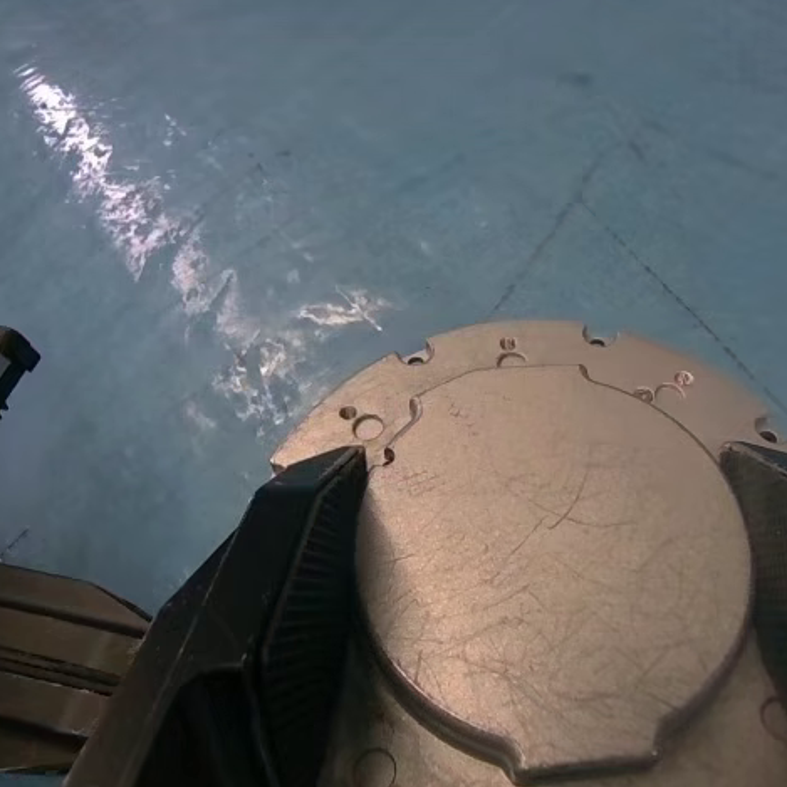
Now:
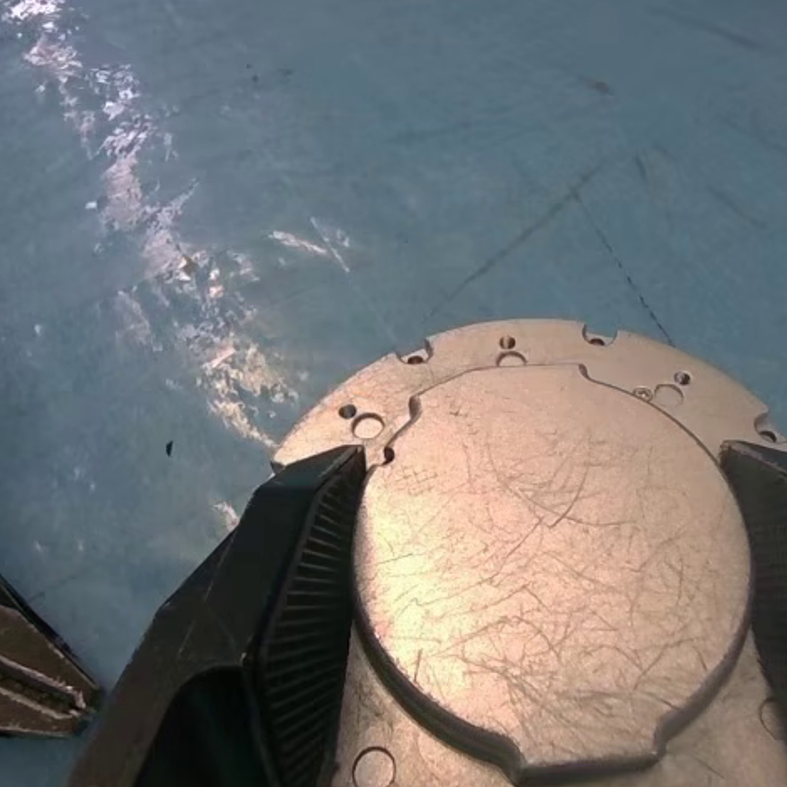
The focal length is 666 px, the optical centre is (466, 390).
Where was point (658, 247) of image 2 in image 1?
[670, 229]
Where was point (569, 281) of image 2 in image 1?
[589, 285]
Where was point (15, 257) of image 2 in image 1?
[95, 390]
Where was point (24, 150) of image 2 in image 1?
[81, 289]
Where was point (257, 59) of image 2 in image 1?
[258, 146]
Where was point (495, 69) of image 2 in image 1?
[477, 92]
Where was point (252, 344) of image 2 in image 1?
hidden
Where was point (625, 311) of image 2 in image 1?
[650, 302]
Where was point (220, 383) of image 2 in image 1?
hidden
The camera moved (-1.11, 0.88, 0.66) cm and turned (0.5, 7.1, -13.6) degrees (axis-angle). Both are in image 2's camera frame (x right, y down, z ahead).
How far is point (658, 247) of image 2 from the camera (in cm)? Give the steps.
Same point in image 1: (670, 229)
Lens distortion: small
With the camera's turn undone = (670, 229) rotated by (-0.5, -7.1, 13.6) degrees = (613, 281)
Shift in x = 613 - 658 = -45 px
Pixels from centre = 613 - 466 = 147 px
Depth = (focal length * move right - pixels from centre * move ahead) / shift = (666 * (-1.11) - 147 * 0.66) / (-45) = (-739.26 - 97.02) / (-45) = -836.28 / (-45) = 18.6 cm
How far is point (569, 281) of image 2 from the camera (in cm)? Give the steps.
Same point in image 1: (589, 285)
Lens distortion: small
With the camera's turn undone = (589, 285) rotated by (-0.5, -7.1, 13.6) degrees = (526, 314)
Shift in x = 526 - 569 = -43 px
Pixels from centre = 526 - 466 = 60 px
Depth = (focal length * move right - pixels from centre * move ahead) / shift = (666 * (-1.11) - 60 * 0.66) / (-43) = (-739.26 - 39.6) / (-43) = -778.86 / (-43) = 18.1 cm
